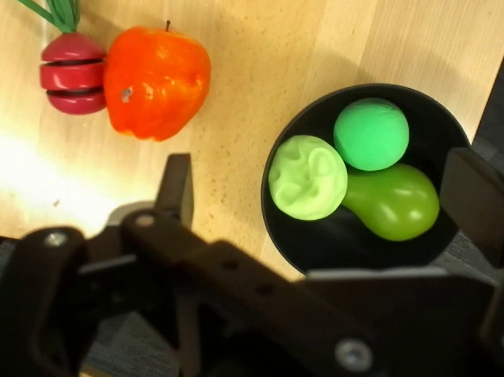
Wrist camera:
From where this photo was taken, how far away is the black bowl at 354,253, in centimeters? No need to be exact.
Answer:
Roughly 41 cm
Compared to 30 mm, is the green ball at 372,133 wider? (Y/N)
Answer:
Y
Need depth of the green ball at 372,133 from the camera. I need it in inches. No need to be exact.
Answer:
Roughly 13 in
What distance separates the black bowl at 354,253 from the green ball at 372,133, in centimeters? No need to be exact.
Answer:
Roughly 13 cm
